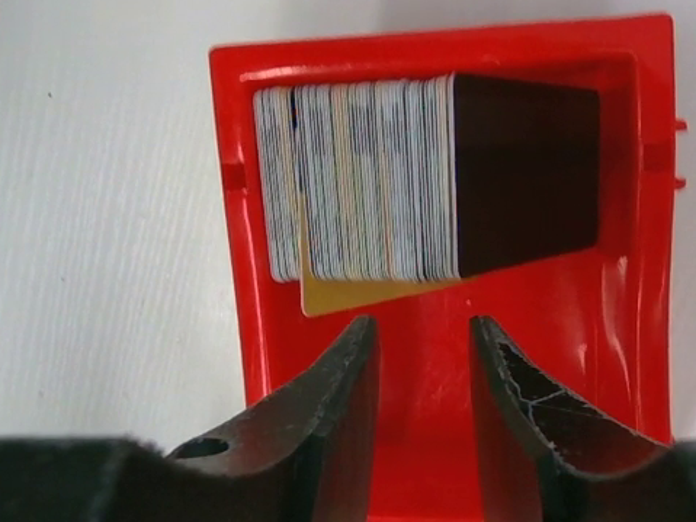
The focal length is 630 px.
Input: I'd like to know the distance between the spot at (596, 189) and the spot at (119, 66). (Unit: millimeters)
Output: 193 millimeters
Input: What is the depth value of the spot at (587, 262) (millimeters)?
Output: 227 millimeters
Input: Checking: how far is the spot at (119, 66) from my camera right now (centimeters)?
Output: 26.5 centimeters
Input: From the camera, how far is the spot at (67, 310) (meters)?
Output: 0.296 meters
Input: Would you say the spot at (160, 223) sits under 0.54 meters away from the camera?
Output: Yes
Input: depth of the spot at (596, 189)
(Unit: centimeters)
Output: 19.2 centimeters
